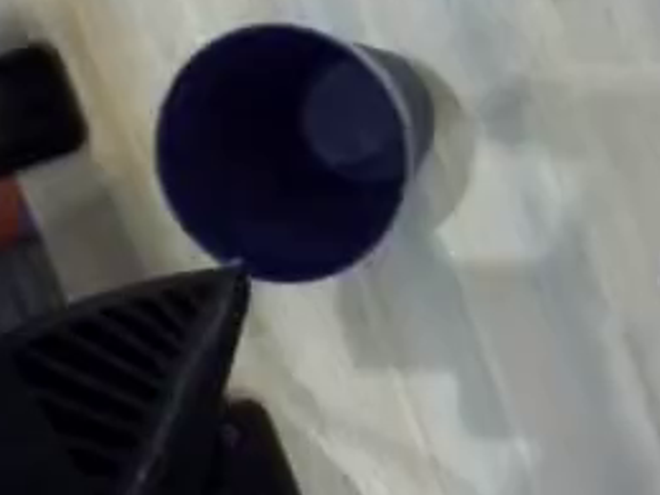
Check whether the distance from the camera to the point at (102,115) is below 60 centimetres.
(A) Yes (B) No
A
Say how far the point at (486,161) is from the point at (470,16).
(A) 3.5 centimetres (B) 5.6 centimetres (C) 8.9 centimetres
B
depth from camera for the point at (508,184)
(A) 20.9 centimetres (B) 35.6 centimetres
B
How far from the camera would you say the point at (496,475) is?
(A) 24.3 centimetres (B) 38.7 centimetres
B
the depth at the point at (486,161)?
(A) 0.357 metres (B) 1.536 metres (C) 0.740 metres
A
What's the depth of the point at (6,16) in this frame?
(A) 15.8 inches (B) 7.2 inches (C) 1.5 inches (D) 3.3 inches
A
